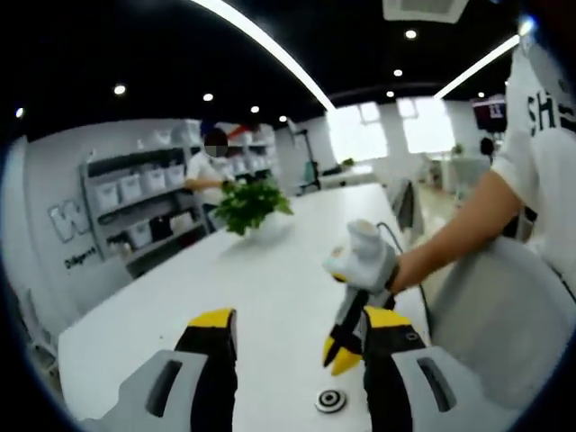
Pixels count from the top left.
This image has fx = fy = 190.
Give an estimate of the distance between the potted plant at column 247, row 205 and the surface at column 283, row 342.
approximately 59.3 cm
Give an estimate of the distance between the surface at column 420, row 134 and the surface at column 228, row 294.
approximately 543.6 cm
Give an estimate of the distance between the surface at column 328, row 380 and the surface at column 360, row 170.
approximately 370.7 cm
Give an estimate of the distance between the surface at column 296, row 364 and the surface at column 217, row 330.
approximately 26.6 cm
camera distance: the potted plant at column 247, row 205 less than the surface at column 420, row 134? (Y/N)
Y
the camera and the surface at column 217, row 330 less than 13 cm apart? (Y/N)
Y
